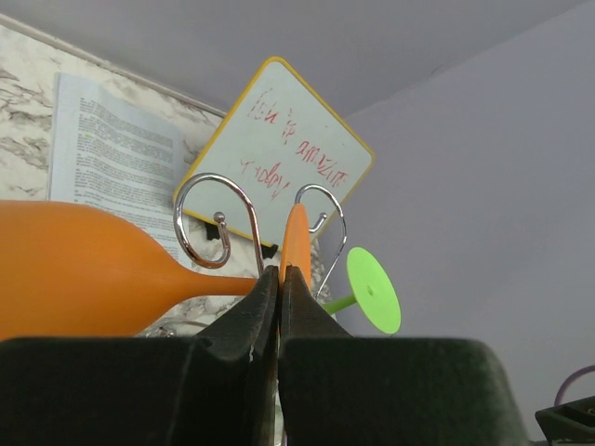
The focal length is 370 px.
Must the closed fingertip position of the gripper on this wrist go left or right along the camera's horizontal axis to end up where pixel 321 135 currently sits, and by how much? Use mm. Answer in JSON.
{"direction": "right", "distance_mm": 44}

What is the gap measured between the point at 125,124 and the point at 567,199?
0.816 m

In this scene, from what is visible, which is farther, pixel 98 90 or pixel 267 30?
pixel 267 30

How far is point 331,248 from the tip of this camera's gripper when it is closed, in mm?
843

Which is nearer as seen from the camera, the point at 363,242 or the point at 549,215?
the point at 549,215

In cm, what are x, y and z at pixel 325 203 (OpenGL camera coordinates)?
(5.3, 5.0, -76.7)

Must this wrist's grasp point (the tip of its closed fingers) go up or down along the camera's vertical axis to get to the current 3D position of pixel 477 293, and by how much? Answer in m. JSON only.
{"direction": "down", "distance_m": 0.126}

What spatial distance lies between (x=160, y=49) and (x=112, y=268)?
1.875 ft

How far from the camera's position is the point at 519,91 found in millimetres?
762

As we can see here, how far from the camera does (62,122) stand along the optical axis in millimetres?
474

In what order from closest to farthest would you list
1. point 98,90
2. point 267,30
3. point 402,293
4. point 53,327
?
point 53,327 < point 98,90 < point 267,30 < point 402,293

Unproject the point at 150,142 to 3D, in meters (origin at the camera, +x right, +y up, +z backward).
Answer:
(-0.245, 0.138, -0.589)

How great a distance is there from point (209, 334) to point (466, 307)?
33.04 inches

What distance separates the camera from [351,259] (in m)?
0.295

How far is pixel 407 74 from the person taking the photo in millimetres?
835

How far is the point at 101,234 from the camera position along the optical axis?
0.133 metres

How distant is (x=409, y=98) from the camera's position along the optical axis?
894 millimetres

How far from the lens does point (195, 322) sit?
557mm

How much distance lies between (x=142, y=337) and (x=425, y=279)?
35.01 inches

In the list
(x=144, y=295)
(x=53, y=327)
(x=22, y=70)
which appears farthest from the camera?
(x=22, y=70)

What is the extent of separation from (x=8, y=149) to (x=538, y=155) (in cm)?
88.8

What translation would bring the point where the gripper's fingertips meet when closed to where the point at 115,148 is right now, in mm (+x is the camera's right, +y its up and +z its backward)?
(-264, 135, -381)

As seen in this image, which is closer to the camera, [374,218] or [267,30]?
[267,30]

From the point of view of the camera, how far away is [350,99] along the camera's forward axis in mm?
895

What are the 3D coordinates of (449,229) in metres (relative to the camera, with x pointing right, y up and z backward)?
(0.342, -0.006, -0.834)

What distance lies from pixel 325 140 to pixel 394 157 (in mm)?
307

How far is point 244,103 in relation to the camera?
539mm
